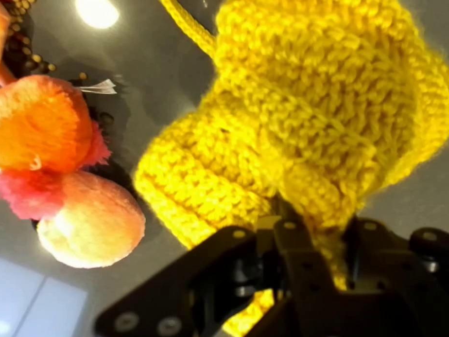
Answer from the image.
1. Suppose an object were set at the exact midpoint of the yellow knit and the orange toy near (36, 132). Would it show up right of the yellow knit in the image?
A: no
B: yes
A
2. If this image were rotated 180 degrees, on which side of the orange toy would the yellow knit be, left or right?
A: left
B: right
A
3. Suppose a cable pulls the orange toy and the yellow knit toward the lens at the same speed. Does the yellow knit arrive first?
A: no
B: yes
B
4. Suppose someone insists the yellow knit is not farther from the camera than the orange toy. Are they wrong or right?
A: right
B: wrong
A
